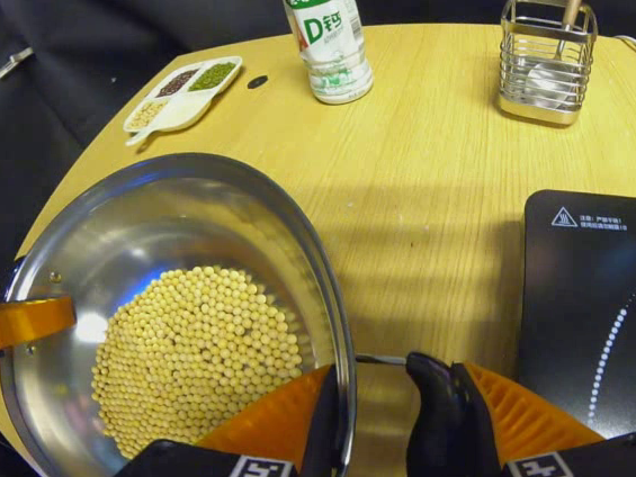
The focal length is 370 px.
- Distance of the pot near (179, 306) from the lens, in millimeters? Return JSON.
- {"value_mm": 239}
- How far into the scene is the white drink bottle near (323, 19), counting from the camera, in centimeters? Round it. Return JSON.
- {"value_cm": 26}
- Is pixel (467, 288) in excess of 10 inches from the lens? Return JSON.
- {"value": false}
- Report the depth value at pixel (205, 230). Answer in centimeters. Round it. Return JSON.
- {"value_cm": 23}
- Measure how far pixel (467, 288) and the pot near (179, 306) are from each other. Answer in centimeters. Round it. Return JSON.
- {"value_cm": 19}
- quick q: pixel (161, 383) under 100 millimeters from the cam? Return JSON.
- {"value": false}
